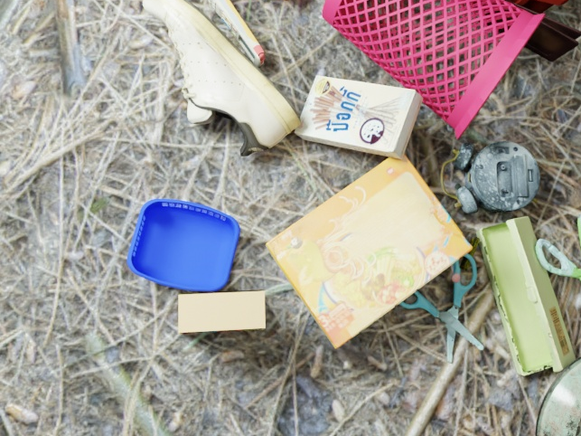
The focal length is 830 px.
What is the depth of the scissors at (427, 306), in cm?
101.1
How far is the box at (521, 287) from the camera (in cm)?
102.6
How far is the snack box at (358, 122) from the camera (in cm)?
100.0
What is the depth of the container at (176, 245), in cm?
95.5
